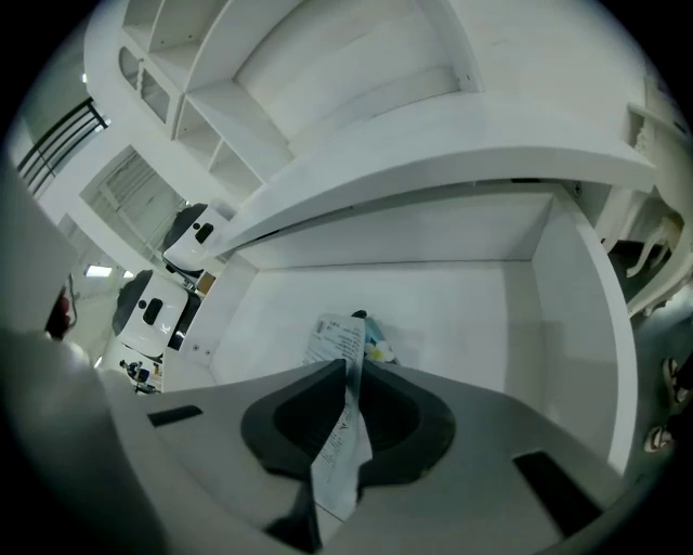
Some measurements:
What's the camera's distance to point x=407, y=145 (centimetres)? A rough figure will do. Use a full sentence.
The depth of point x=407, y=145 is 8 centimeters.
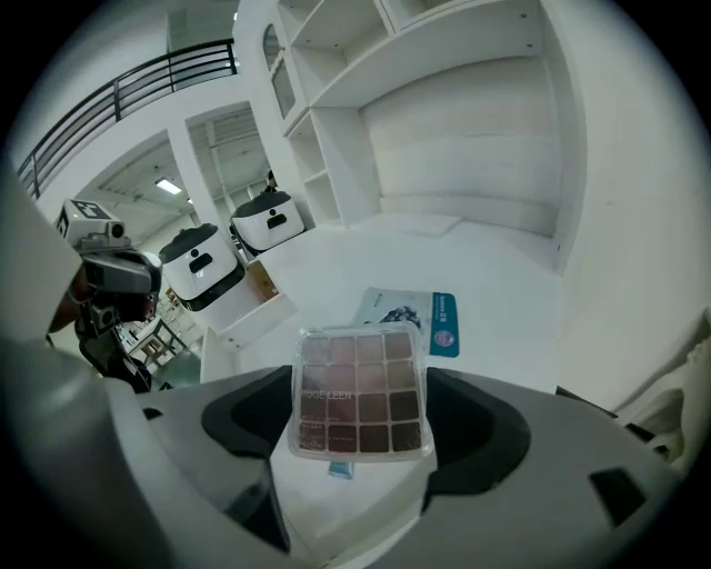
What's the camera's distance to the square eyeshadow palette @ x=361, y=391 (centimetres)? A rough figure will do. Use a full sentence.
The depth of the square eyeshadow palette @ x=361, y=391 is 8 centimeters.
